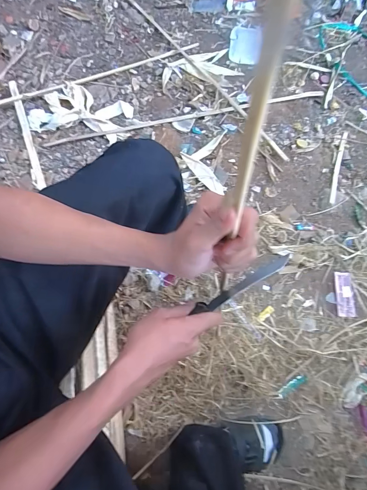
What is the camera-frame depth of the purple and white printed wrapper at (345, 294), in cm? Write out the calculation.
Opposite edges: (341, 272), (347, 318)
Physical size across the view: about 13.1 cm
Size in the image = sqrt((347 - 341)^2 + (318 - 272)^2) = 46 px
Focal length: about 290 px
Depth = focal length * physical size / size in the image = 290 * 13.1 / 46 = 82.6 cm
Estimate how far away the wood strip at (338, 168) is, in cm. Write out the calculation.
Opposite edges: (344, 131), (330, 204)
Physical size across the view: about 25.0 cm
Size in the image = sqrt((344 - 330)^2 + (204 - 131)^2) = 74 px
Depth = focal length * physical size / size in the image = 290 * 25.0 / 74 = 98.0 cm
